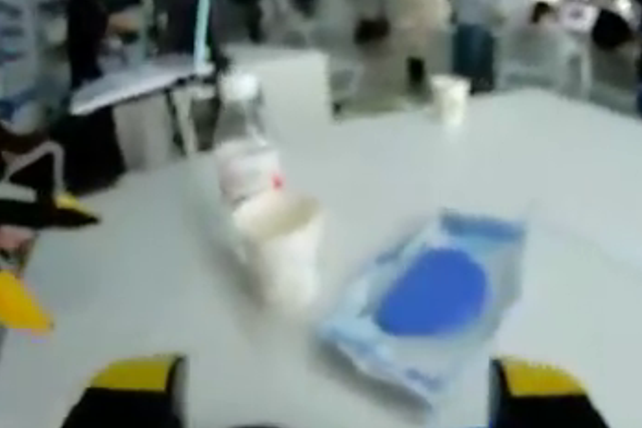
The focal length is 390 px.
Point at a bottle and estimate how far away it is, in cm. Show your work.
Position in the image: (244, 152)
Endpoints: (228, 75), (253, 194)
Span in pixels = √((253 - 228)² + (194 - 75)²) = 122 px
True span ≈ 10.2 cm
Distance = focal length × true span / span in pixels = 390 × 10.2 / 122 = 32.6 cm
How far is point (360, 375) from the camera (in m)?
0.243
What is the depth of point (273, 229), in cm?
33.2
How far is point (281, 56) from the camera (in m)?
2.176
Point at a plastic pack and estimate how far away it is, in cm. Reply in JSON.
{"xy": [419, 314], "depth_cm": 27.7}
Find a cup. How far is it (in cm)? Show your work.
Position in the image: (277, 222)
Endpoints: (278, 190), (278, 307)
Span in pixels = 307 - 190 = 117 px
True span ≈ 9.6 cm
Distance = focal length × true span / span in pixels = 390 × 9.6 / 117 = 32.0 cm
